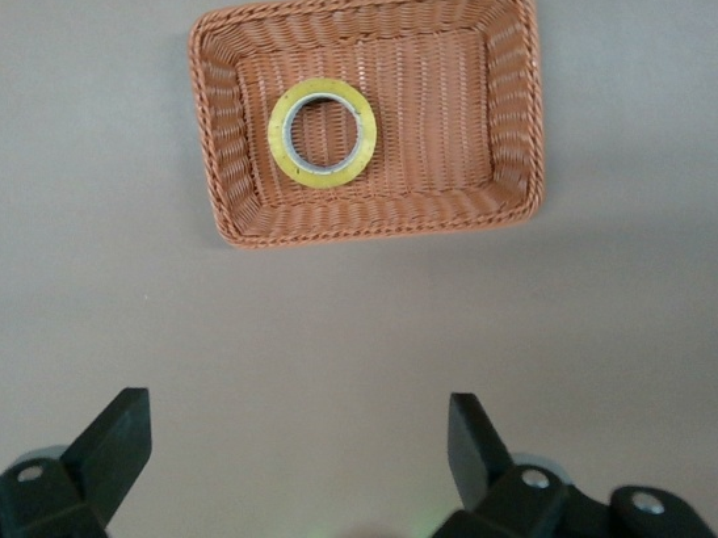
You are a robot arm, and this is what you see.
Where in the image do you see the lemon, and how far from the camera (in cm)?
I can't find the lemon in this picture.

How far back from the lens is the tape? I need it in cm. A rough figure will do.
Maybe 53 cm.

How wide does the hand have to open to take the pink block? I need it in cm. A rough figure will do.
I can't find the pink block in this picture.

